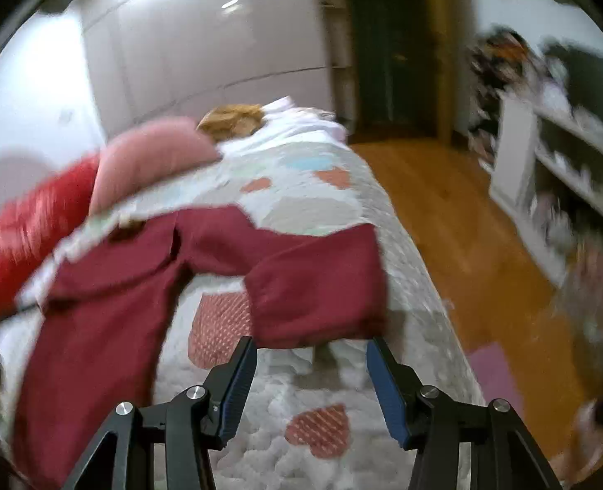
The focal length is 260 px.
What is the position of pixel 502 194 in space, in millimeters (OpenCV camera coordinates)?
(1167, -340, 1138)

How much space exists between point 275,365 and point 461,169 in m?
1.973

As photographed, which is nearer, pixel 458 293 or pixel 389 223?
pixel 389 223

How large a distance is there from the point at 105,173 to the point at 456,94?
2593 millimetres

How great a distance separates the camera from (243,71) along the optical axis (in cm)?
166.7

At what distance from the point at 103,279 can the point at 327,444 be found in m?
0.368

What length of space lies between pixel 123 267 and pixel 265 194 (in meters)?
0.259

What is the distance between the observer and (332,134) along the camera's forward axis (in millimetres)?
763

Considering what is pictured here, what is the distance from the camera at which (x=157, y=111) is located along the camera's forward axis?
1.751m

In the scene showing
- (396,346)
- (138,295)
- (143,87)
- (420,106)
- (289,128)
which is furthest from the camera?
(420,106)

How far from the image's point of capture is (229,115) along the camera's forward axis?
2.770 ft

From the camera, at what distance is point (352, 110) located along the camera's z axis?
242.2cm

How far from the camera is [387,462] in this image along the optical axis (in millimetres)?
116

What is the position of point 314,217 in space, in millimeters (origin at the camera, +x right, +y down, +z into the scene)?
(18, -37, 341)

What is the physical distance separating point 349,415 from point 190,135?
0.750m

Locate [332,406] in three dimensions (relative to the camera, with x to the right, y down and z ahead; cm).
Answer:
(2.2, 11.6, 15.8)

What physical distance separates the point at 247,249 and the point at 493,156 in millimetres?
2081

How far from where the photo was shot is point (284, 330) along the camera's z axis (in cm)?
17.9

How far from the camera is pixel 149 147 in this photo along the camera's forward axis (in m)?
0.578

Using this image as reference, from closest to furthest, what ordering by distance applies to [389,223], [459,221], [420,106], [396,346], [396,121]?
1. [396,346]
2. [389,223]
3. [459,221]
4. [420,106]
5. [396,121]

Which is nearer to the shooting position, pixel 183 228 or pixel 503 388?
pixel 183 228

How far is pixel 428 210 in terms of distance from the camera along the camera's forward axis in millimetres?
1222

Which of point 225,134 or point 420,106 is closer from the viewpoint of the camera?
point 225,134
